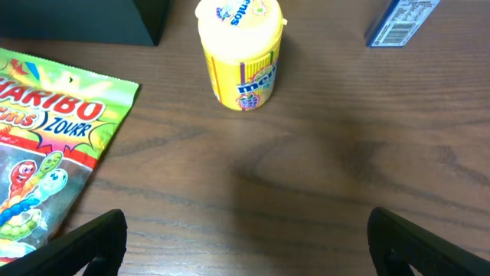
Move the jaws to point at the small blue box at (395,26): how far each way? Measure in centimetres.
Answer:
Right by 13.9 centimetres / up by 7.0 centimetres
